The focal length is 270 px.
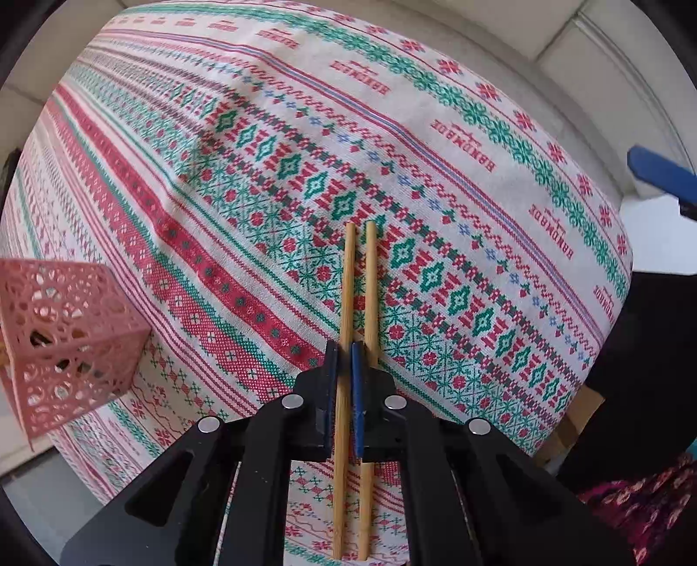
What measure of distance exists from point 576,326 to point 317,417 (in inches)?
6.03

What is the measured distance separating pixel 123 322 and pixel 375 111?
0.577 ft

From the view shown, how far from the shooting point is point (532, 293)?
0.384 feet

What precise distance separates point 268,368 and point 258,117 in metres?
0.13

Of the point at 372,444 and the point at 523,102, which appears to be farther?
the point at 523,102

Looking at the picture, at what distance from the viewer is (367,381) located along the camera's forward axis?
3.68 inches

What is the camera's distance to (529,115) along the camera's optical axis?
114 millimetres

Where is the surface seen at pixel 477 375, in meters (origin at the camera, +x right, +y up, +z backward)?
(0.065, -0.046, -0.119)

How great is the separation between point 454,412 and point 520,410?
1.75 inches

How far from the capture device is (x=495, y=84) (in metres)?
0.12

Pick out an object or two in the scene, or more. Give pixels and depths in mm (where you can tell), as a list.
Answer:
- woven patterned tablecloth (436, 144): 117 mm
- pink perforated holder (57, 344)

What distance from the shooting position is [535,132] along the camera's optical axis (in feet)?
0.37

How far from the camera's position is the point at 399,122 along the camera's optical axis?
0.384 feet

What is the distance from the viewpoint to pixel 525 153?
0.11 metres

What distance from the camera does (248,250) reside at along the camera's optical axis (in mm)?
123

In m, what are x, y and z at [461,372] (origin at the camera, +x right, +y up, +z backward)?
(0.056, -0.043, -0.121)

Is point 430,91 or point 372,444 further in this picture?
point 430,91
